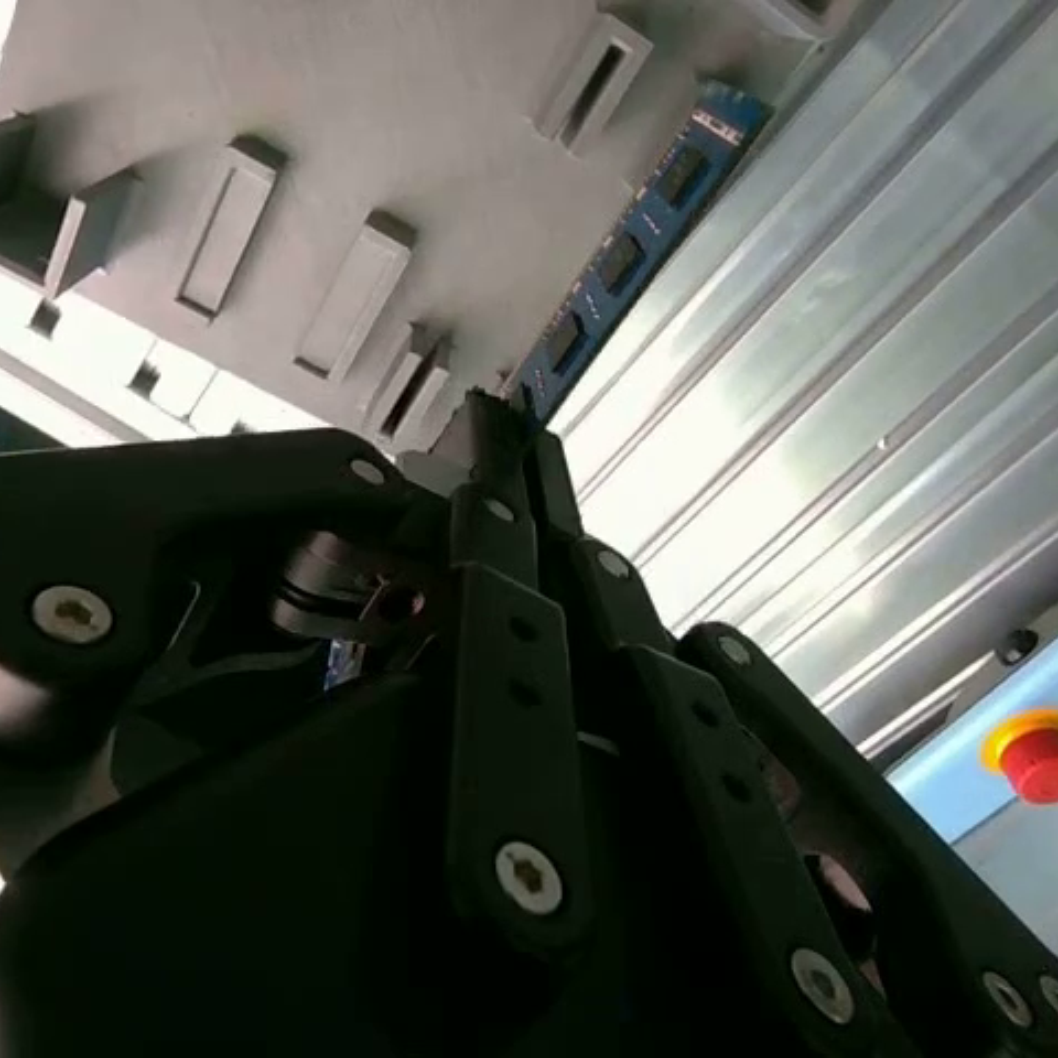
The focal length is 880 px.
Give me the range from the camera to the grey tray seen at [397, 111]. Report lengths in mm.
264
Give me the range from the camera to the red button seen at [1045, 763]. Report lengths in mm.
322
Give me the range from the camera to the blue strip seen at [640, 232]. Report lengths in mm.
152
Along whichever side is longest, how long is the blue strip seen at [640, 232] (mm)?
63
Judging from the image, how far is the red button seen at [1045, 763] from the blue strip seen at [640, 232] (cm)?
29.1
